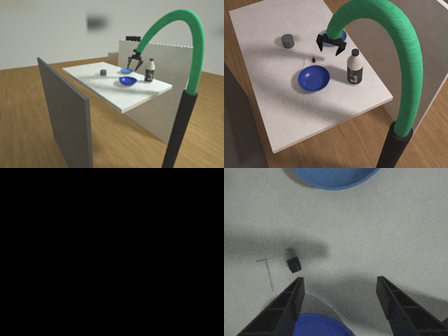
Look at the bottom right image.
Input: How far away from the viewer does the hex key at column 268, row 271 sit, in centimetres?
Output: roughly 25.2 centimetres
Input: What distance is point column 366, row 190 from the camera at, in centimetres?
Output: roughly 20.7 centimetres
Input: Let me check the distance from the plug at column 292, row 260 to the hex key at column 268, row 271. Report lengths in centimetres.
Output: roughly 5.2 centimetres
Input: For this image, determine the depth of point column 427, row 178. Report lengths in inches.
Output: roughly 7.5 inches
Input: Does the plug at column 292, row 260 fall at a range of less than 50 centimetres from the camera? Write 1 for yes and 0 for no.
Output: 1
